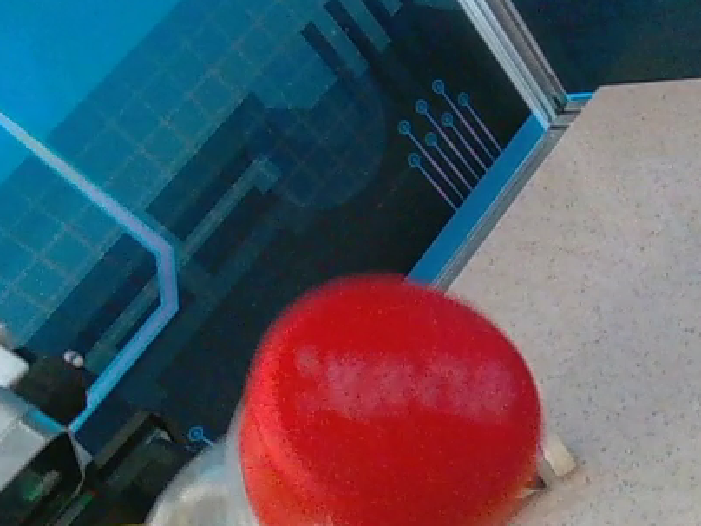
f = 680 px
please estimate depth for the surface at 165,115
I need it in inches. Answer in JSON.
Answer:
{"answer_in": 28.9}
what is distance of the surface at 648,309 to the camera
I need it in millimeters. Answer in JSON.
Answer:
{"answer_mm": 579}
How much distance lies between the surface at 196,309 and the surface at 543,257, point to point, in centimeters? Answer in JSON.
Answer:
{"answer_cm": 38.6}
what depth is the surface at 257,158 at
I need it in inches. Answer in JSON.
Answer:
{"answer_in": 30.9}
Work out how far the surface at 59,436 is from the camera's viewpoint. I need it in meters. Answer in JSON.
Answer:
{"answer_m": 0.179}
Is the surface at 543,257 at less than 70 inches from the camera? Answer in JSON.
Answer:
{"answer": true}
